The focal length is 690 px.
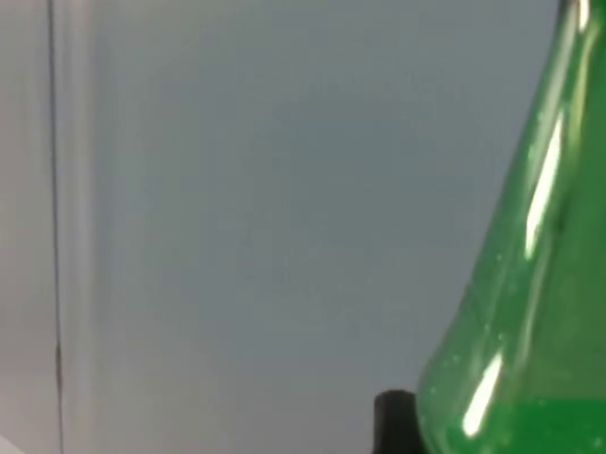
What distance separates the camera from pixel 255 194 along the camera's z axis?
441 millimetres

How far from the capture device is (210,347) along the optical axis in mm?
478

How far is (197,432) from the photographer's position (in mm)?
505

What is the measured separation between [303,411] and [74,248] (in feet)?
0.824

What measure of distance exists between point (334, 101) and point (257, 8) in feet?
0.260

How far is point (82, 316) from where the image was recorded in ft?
1.882

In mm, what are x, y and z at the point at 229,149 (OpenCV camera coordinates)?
(-48, -50, 453)

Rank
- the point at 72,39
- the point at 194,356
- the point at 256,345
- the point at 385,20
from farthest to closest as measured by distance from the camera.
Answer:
the point at 72,39
the point at 194,356
the point at 256,345
the point at 385,20

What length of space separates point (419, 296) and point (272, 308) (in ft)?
0.346

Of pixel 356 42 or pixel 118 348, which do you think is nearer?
pixel 356 42

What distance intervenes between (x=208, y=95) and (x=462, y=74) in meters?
0.180

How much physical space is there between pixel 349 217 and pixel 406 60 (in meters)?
0.091

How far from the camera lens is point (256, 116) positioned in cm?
43.4

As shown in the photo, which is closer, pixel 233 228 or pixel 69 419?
pixel 233 228

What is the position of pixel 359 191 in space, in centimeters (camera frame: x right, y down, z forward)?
(3.2, -2.0, 38.9)

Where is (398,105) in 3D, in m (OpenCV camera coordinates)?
(0.050, -0.063, 0.367)

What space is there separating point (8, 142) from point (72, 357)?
7.71 inches

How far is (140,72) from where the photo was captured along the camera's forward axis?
496mm

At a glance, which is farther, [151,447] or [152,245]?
[151,447]

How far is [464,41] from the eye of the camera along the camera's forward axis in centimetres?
34.1

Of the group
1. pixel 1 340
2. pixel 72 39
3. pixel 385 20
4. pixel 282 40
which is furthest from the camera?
pixel 1 340

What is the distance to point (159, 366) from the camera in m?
0.518

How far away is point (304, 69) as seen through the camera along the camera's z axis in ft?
1.328
